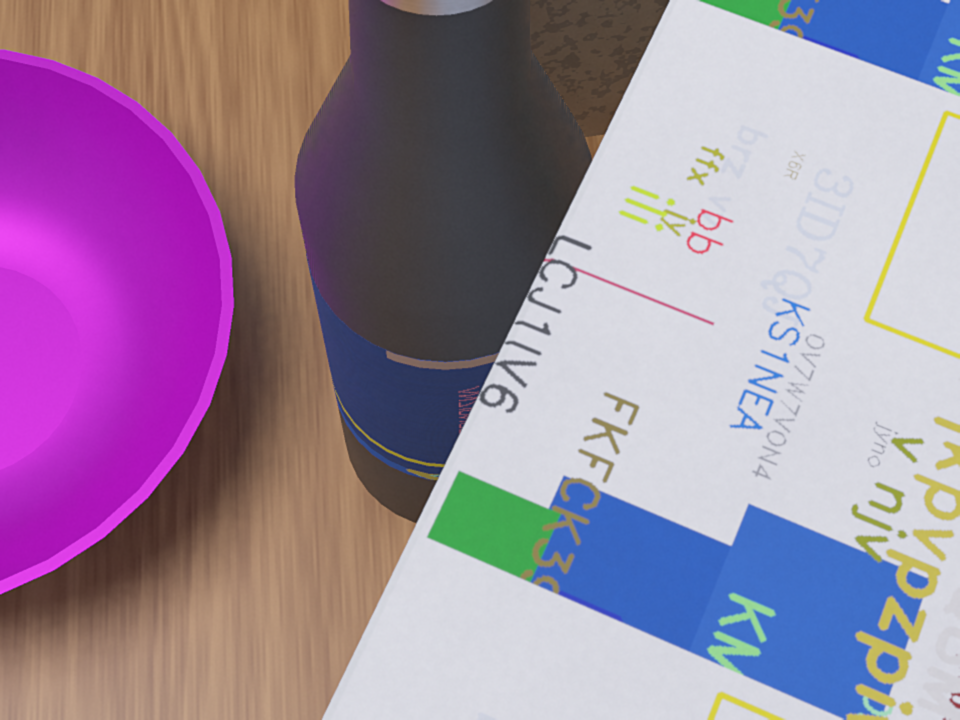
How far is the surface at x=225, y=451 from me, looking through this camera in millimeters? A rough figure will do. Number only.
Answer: 443
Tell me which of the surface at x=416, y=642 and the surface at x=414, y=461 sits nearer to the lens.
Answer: surface at x=416, y=642
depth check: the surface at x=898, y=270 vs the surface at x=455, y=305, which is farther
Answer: surface at x=455, y=305
